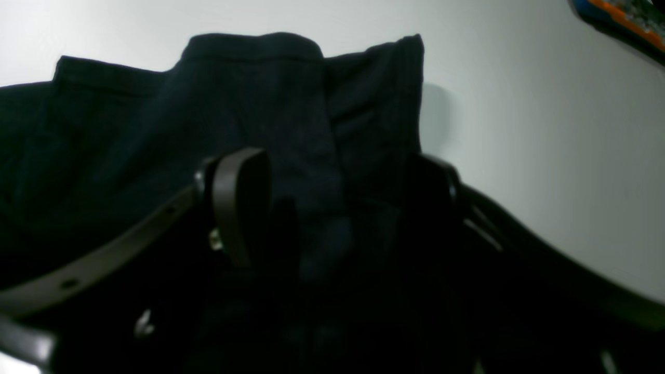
**Please compute the straight-line distance between the surface at x=526, y=121 and the surface at x=570, y=18.
[A] 2.7 in
[B] 10.9 in
[C] 1.4 in
[D] 5.5 in**
[D] 5.5 in

**At what distance from the camera does the surface at x=486, y=22 appear?
[A] 20.8 in
[B] 5.1 in
[C] 2.5 in
[D] 10.3 in**
[D] 10.3 in

**How much farther than the surface at x=9, y=57 is the surface at x=514, y=26 from the camera?
[A] 1.5 in
[B] 2.5 in**
[B] 2.5 in

